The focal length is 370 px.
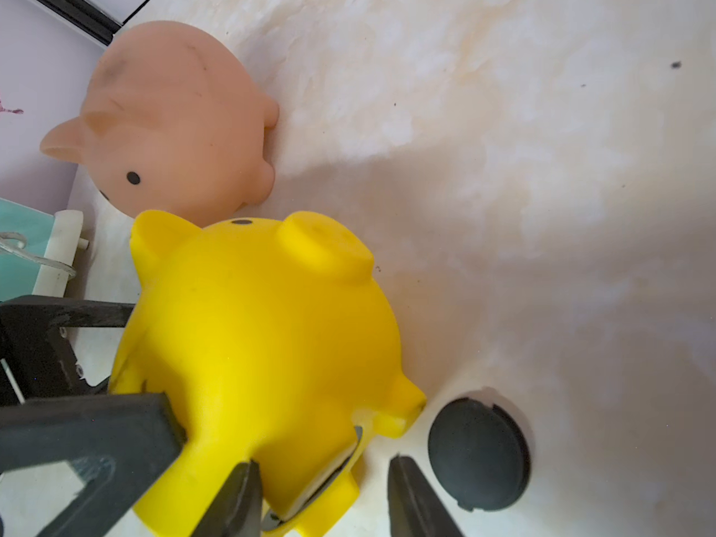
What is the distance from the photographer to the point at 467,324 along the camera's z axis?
0.159 m

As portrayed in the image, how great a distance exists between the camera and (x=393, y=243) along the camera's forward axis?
0.187 m

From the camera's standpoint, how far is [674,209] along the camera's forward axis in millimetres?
131

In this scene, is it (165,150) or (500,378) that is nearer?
(500,378)

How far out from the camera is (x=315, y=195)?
22.7 centimetres

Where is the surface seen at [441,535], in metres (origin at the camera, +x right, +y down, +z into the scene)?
(0.015, 0.045, 0.068)

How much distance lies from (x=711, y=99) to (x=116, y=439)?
0.202m

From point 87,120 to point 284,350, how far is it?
0.546 ft

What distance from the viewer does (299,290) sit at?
0.108 meters

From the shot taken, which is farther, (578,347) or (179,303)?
(578,347)

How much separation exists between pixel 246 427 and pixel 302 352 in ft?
0.076

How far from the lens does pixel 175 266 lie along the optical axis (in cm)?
10.9

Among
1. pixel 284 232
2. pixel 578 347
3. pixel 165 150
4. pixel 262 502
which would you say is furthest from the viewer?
pixel 165 150

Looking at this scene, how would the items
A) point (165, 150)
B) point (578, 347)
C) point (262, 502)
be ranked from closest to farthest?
point (262, 502), point (578, 347), point (165, 150)

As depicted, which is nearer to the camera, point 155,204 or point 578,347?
point 578,347

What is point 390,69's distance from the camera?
0.707ft

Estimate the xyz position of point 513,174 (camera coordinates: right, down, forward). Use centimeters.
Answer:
(6.4, -3.7, 16.3)

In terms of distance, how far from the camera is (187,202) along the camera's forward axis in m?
0.203

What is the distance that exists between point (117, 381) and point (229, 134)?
0.486ft

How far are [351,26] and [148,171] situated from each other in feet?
0.509

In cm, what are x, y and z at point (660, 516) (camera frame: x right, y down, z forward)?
(8.7, 6.7, 11.6)

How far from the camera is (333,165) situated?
0.733ft

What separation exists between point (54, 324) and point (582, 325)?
0.218 metres
